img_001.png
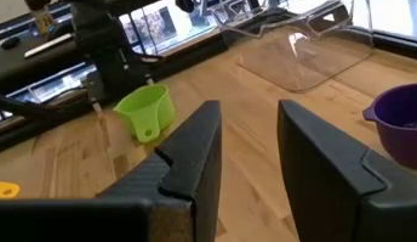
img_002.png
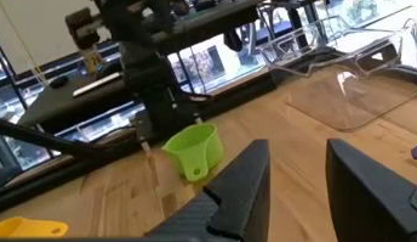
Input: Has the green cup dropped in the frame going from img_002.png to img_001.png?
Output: No
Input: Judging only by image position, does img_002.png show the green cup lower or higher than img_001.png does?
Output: Lower
